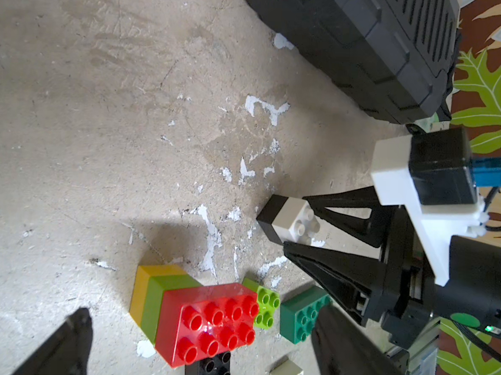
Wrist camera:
### how far sideways is the long red plastic brick at (206, 316) from the tool tip
For the long red plastic brick at (206, 316): 0.2 cm left.

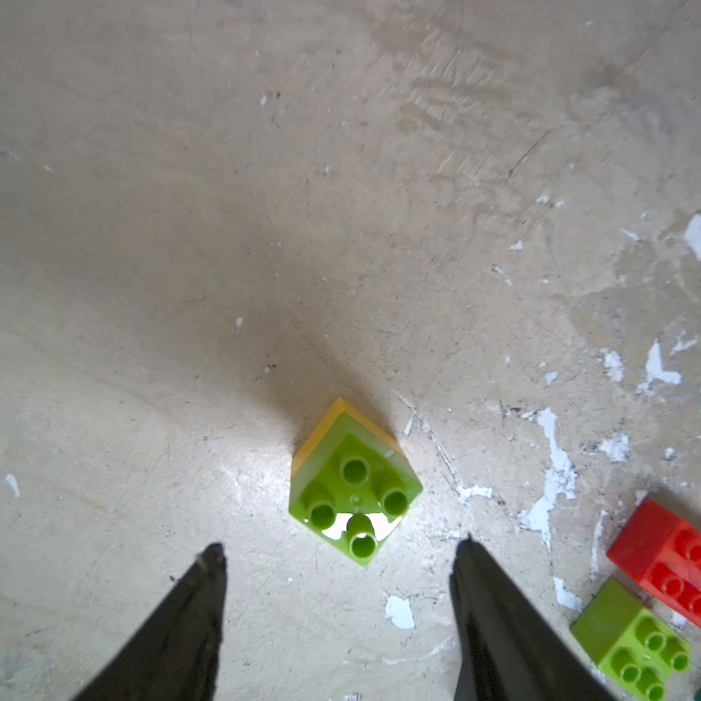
### how far sideways is the lime green brick at (635, 648) from the tool tip
For the lime green brick at (635, 648): 12.0 cm right.

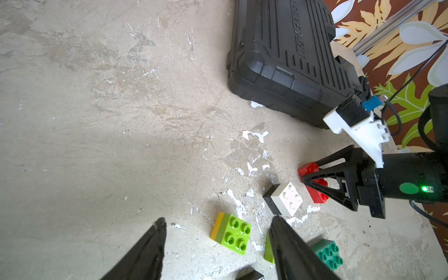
### how far sideways is the lime green brick at (235, 229) from the tool tip
For the lime green brick at (235, 229): 1.5 cm right.

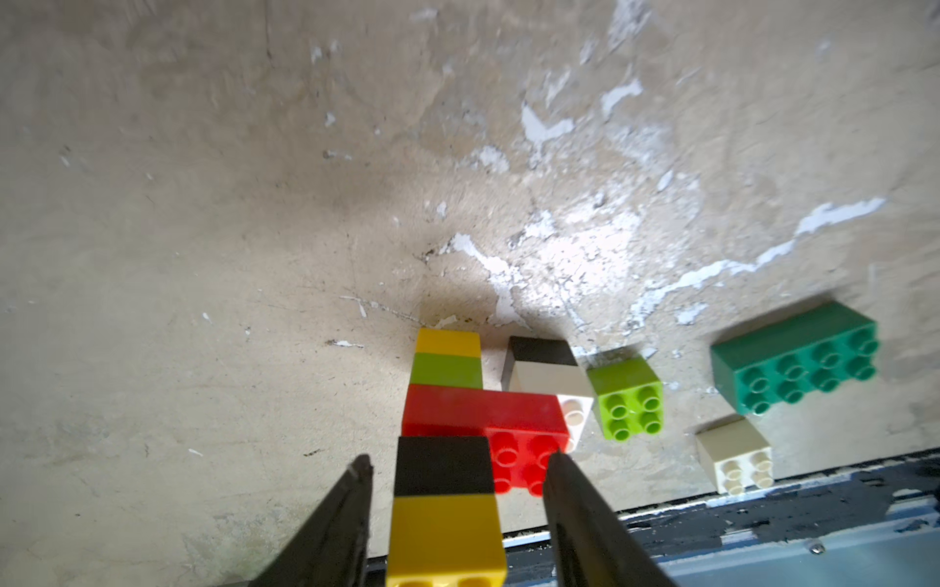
### how far sideways is the dark green brick at (814, 351) from the tool tip
For the dark green brick at (814, 351): 16.8 cm right.

